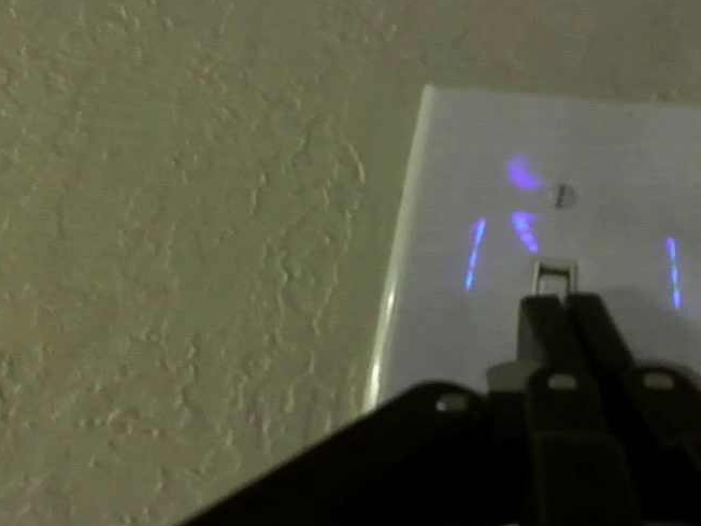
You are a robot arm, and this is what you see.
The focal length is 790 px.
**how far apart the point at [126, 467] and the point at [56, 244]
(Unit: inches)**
2.6 in

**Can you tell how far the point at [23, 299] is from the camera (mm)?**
210 mm

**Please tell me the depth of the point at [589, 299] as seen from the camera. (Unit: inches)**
6.3 in

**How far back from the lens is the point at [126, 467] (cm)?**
18.5 cm

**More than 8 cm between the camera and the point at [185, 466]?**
Yep

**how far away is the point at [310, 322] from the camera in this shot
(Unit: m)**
0.195 m

